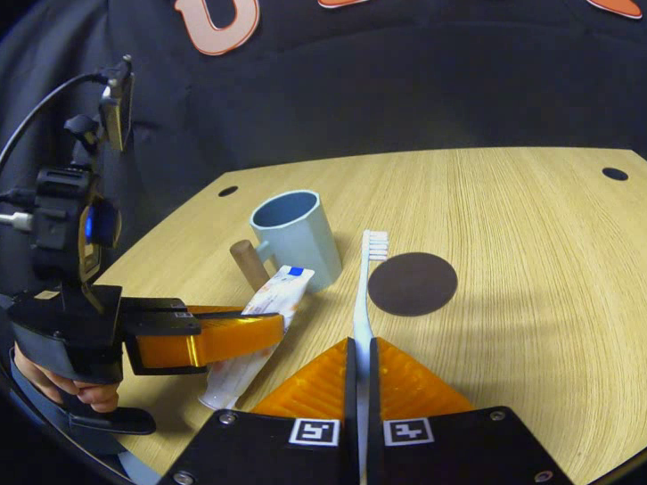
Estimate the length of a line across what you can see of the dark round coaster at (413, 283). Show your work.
True size ≈ 9.2 cm
Edges: (368, 284), (457, 284)
Size in pixels = 457 - 368 = 89 px
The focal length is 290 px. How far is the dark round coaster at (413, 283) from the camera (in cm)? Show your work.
Depth = focal length · true size / size in pixels = 290 · 9.2 / 89 = 30.0 cm
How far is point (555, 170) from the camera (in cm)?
41.1
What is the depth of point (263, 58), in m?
0.535
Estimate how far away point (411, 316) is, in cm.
24.5
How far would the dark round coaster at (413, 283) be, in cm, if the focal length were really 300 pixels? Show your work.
Depth = focal length · true size / size in pixels = 300 · 9.2 / 89 = 31.0 cm
